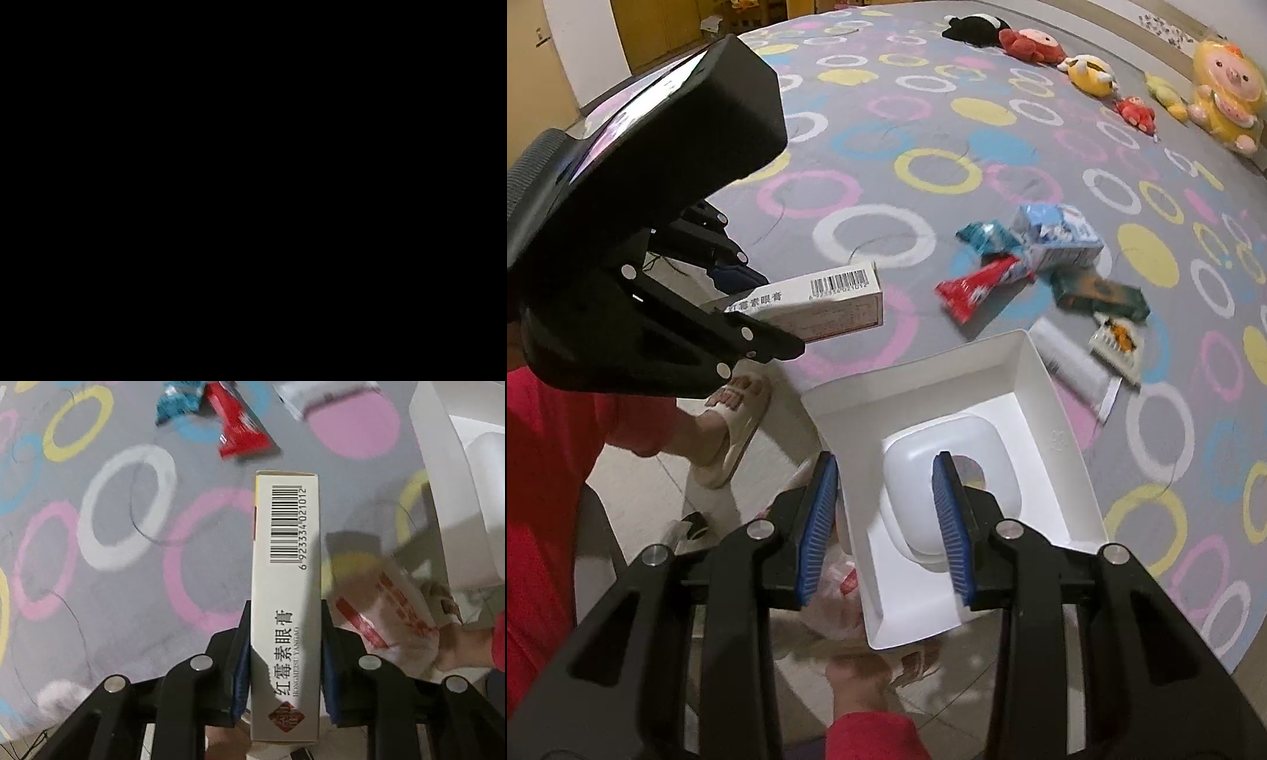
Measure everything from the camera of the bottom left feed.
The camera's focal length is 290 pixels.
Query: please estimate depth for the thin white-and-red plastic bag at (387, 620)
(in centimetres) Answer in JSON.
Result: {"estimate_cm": 55.5}
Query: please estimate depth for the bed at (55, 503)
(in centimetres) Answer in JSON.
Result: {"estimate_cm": 21.2}
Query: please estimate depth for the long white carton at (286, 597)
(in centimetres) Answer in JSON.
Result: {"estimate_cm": 9.4}
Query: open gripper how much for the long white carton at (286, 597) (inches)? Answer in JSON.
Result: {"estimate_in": 0.9}
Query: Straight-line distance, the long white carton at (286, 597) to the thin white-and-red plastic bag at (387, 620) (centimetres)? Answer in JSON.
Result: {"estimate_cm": 53.0}
